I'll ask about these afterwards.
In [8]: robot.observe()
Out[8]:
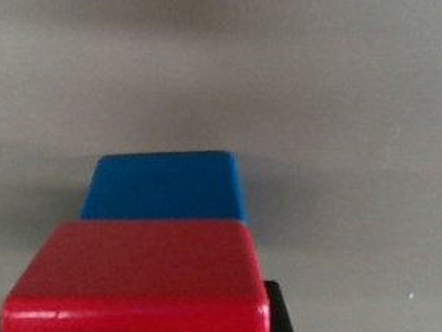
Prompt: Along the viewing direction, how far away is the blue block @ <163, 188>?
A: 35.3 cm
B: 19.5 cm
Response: B

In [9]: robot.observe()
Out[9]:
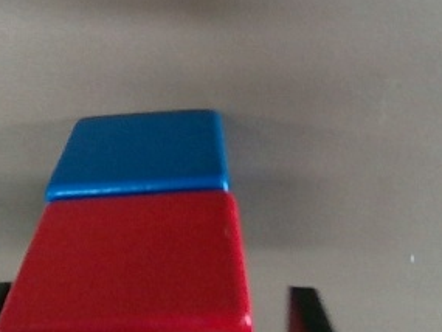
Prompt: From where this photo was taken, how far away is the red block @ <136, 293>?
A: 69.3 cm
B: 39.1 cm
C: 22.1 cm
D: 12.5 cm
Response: D

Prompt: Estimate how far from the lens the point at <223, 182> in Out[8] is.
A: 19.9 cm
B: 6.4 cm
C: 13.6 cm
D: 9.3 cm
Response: A

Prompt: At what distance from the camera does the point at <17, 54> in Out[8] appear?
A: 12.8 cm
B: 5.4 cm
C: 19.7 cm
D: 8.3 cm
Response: C

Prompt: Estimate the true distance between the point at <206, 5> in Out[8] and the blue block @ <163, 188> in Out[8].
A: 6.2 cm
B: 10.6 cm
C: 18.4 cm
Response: A

